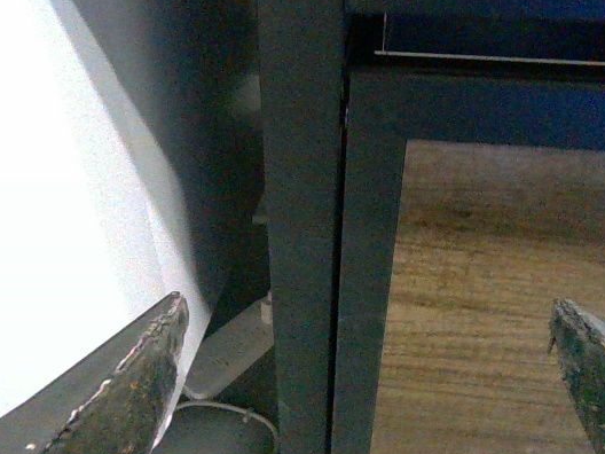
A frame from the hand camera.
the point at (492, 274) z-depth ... 9.0 inches.
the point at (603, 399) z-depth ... 3.2 inches.
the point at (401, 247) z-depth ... 8.9 inches.
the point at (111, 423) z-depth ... 2.9 inches.
